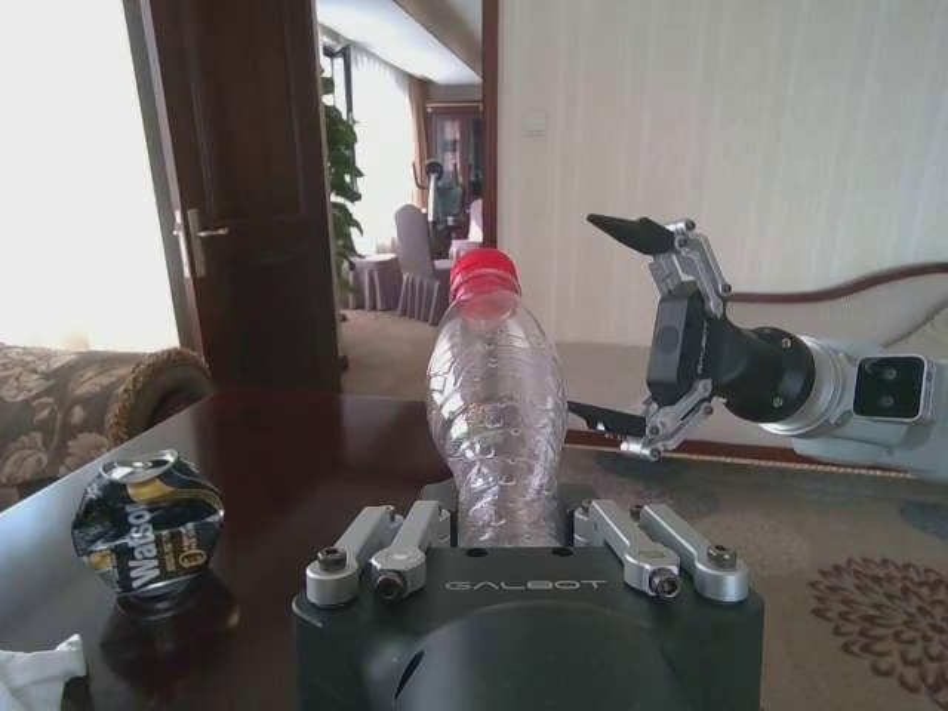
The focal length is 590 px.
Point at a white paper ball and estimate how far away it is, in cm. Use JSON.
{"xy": [33, 674], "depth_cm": 33.8}
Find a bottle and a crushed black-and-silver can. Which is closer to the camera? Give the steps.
Bottle: pixel (496, 409), depth ≈ 19.1 cm
Crushed black-and-silver can: pixel (147, 523), depth ≈ 43.9 cm
Depths: 19.1 < 43.9
Closer to the camera: bottle
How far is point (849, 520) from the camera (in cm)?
194.6
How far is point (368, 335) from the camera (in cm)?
423.0
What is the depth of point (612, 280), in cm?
257.1
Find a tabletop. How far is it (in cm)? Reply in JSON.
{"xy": [295, 459], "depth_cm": 66.7}
